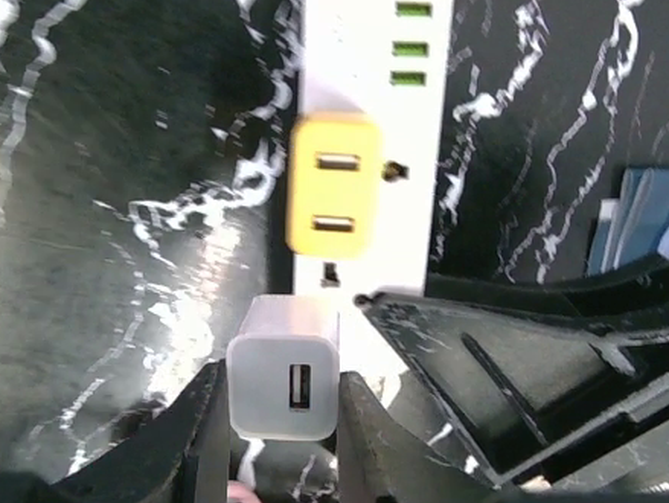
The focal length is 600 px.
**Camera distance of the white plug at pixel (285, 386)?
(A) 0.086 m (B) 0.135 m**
B

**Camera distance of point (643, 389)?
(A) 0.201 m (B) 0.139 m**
A

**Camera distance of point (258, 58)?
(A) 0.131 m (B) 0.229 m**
B

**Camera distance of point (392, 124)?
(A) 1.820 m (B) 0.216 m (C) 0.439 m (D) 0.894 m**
B

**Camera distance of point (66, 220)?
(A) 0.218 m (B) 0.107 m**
A

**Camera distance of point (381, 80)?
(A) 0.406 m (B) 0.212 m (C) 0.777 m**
B

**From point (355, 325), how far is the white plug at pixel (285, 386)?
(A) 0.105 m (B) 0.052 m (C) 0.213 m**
A

